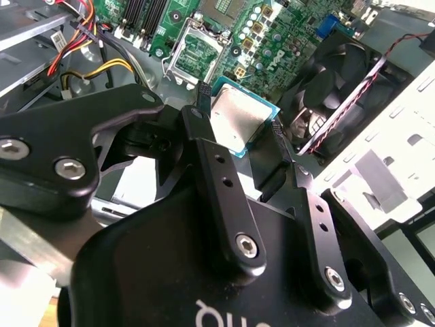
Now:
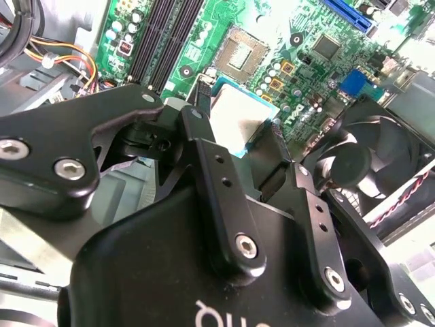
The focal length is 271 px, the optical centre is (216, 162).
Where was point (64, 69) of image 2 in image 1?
[64, 9]
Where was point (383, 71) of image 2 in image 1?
[353, 12]
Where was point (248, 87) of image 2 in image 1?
[232, 32]
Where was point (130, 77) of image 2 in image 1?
[124, 20]
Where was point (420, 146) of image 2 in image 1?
[372, 53]
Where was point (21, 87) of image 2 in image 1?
[26, 17]
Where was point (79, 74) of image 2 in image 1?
[78, 15]
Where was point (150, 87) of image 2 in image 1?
[143, 31]
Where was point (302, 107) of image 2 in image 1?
[282, 53]
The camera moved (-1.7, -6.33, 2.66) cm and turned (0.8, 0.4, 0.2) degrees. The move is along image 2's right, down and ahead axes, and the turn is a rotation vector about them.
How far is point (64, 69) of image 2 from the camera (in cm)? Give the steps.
Match in image 1: (64, 9)
Lens distortion: small
Without the rotation = (64, 9) rotated by (-0.8, -0.4, -0.2) degrees = (62, 14)
Disparity in y = 14 - 69 = -55 px
Pixels from centre = 14 - 162 = -148 px
Depth = (focal length * move down - pixels from centre * move ahead) / disparity = (271 * (-6.33) - (-148) * 2.66) / (-55) = (-1715.43 - (-393.68)) / (-55) = -1321.75 / (-55) = 24.0 cm
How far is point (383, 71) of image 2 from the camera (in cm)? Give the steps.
Match in image 1: (353, 12)
Lens distortion: small
Without the rotation = (353, 12) rotated by (-0.8, -0.4, -0.2) degrees = (349, 17)
Disparity in y = 17 - 71 = -54 px
Pixels from centre = 17 - 162 = -145 px
Depth = (focal length * move down - pixels from centre * move ahead) / disparity = (271 * (-6.33) - (-145) * 2.66) / (-54) = (-1715.43 - (-385.7)) / (-54) = -1329.73 / (-54) = 24.6 cm
